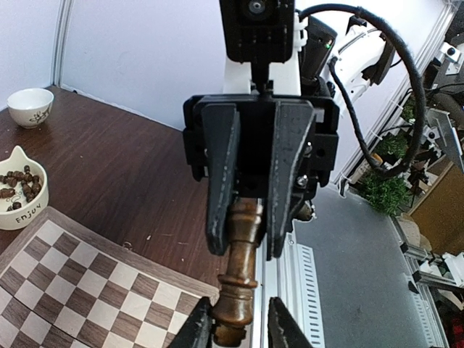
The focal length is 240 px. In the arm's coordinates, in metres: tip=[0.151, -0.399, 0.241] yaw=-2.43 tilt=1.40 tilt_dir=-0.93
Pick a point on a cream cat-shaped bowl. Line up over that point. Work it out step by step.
Cream cat-shaped bowl: at (28, 211)
Spot straight below the gripper: (241, 307)
Gap right in the picture: about -0.255 m
Gap up in the picture: about 0.141 m
Picture right, in the arm's axes = (cos(yaw), sin(yaw)) = (cos(-2.43), sin(-2.43)) = (-0.757, -0.653)
Picture up, in the arm's axes = (-sin(yaw), cos(yaw)) = (0.653, -0.757)
Move = gap right * picture right + gap up * picture up = -0.255 * (-0.757, -0.653) + 0.141 * (0.653, -0.757) = (0.285, 0.060) m
Target = tip + move = (0.151, -0.399) + (0.285, 0.060) = (0.436, -0.339) m
Length of the move = sqrt(0.285^2 + 0.060^2) = 0.291 m
Already lined up (within 0.02 m)? 0.291 >= 0.02, so no
